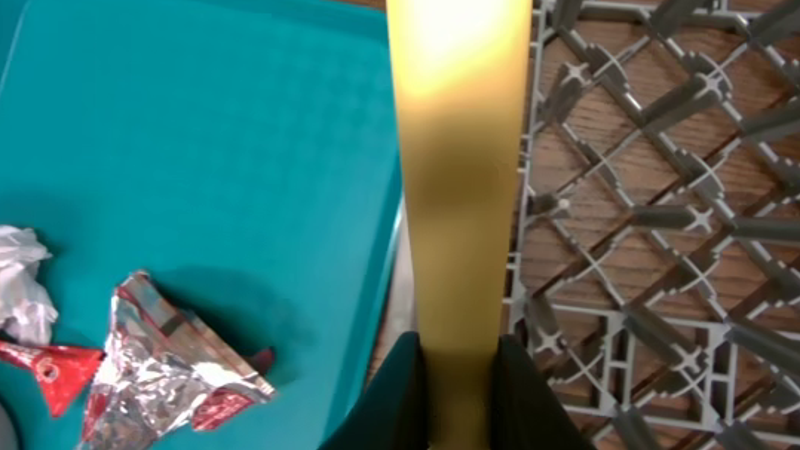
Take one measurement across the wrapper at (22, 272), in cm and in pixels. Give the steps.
Physical span ≈ 6.9 cm
Endpoints: (22, 229), (22, 343)
Span in the image = 343 - 229 = 114 px
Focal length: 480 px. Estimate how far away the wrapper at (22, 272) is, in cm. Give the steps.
Distance from the camera = focal length × physical span / span in the image = 480 × 6.9 / 114 = 29.1 cm
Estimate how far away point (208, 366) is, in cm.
24.8
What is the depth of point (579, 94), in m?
0.270
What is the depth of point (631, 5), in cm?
26.3
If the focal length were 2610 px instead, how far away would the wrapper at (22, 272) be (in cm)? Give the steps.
Distance from the camera = focal length × physical span / span in the image = 2610 × 6.9 / 114 = 158.0 cm
